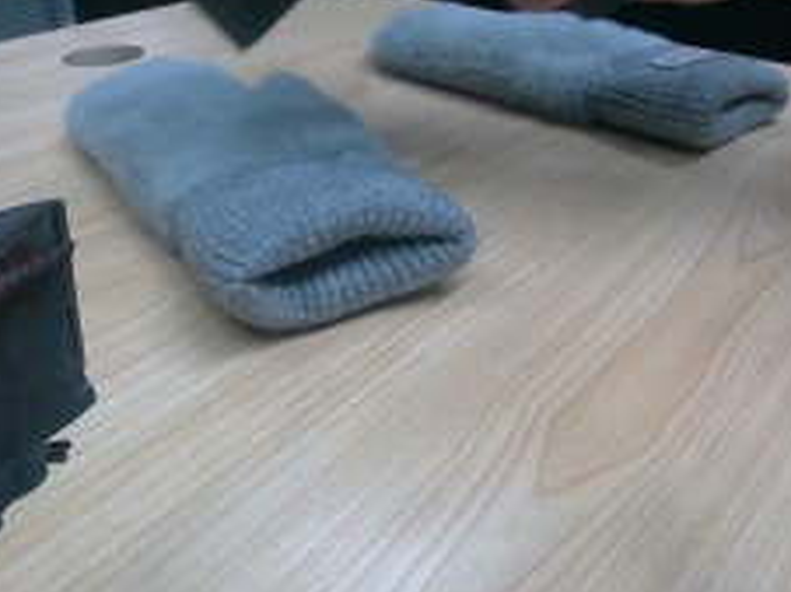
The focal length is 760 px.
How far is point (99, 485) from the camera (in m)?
0.171
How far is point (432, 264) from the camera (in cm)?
22.8
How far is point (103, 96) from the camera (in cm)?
32.9
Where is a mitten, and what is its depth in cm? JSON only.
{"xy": [565, 68], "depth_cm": 36.6}
